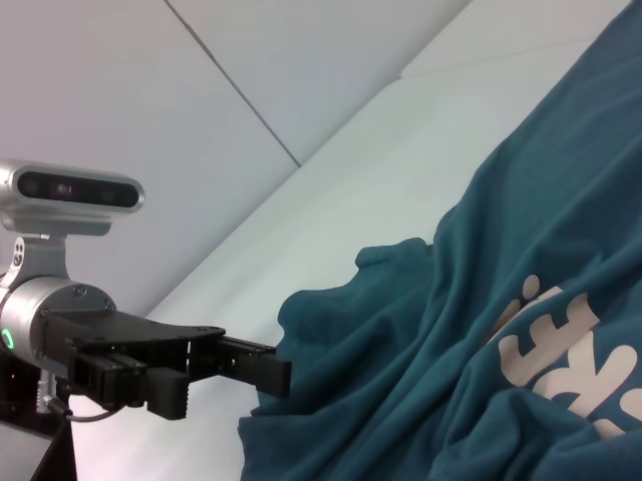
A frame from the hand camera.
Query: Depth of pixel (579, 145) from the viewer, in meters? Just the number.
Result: 0.407
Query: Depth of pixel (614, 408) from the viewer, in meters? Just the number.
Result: 0.246
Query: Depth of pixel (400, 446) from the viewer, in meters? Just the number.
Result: 0.296
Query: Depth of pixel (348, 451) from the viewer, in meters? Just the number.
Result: 0.305
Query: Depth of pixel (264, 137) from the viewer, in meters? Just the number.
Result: 0.844
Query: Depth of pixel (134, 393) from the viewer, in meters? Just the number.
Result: 0.278
